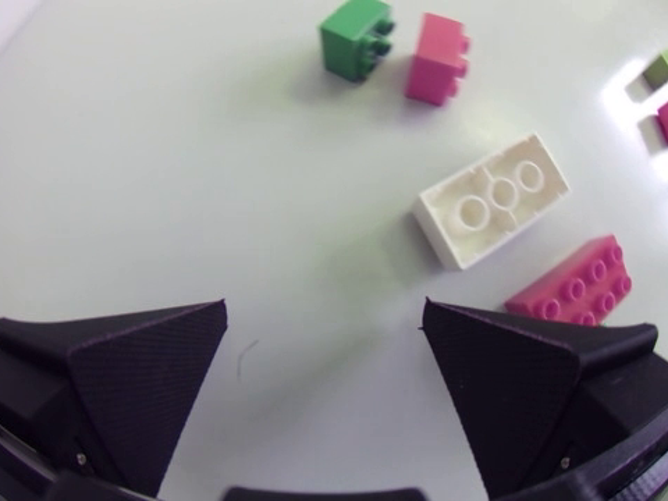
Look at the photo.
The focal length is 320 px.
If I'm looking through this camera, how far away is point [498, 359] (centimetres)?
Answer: Roughly 6.7 cm.
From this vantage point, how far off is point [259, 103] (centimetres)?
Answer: Roughly 14.0 cm.
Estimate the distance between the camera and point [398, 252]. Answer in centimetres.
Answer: Roughly 12.9 cm.
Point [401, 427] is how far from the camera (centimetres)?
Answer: Roughly 12.0 cm.
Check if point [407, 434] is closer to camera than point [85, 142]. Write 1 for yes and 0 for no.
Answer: 1
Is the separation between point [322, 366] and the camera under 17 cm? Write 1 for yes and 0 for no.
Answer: 1
